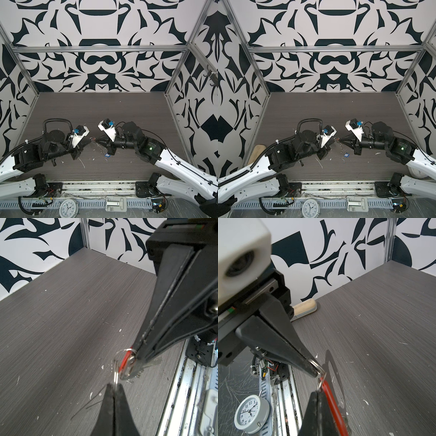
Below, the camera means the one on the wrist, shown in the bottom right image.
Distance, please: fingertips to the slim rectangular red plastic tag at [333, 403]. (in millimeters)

Estimated at 14 millimeters.

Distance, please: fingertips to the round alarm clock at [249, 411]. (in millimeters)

Estimated at 368 millimeters.

